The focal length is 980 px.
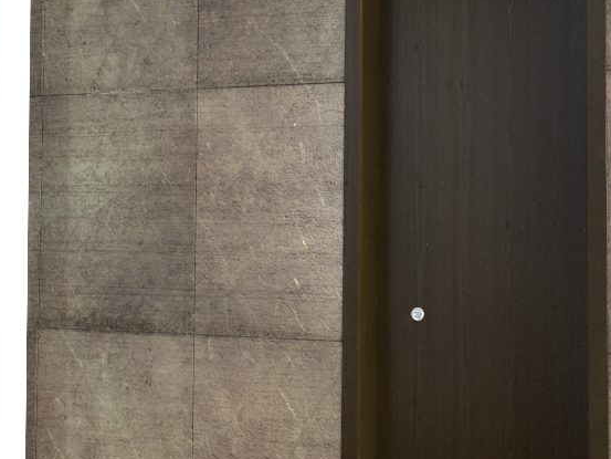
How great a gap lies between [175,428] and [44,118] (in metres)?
1.45

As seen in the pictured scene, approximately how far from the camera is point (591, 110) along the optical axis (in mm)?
3441

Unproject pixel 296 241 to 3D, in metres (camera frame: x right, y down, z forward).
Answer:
(-0.03, 0.05, 3.87)

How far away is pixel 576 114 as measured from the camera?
12.1 ft

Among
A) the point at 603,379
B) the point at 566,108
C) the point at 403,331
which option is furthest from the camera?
the point at 403,331

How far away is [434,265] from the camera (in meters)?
3.90

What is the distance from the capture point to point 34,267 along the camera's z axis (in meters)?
4.32

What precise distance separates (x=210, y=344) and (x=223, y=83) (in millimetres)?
1058

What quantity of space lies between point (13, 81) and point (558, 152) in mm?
2206

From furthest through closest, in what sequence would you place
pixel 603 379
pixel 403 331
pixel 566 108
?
pixel 403 331
pixel 566 108
pixel 603 379

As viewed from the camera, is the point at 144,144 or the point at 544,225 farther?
the point at 144,144

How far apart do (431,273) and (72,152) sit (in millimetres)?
1627

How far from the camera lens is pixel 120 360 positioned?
416cm

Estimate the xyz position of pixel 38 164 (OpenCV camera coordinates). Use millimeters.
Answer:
(-1161, -286, 4322)

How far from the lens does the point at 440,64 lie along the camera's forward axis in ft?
12.8

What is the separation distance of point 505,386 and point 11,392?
77.7 inches

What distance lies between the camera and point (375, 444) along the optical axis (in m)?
3.96

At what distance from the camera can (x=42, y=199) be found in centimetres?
431

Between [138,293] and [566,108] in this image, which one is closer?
[566,108]

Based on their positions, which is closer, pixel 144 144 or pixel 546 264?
pixel 546 264

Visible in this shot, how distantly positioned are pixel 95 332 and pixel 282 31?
149 cm

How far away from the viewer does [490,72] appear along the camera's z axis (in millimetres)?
3820

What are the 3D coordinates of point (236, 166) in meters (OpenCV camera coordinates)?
(-0.28, -0.26, 3.97)
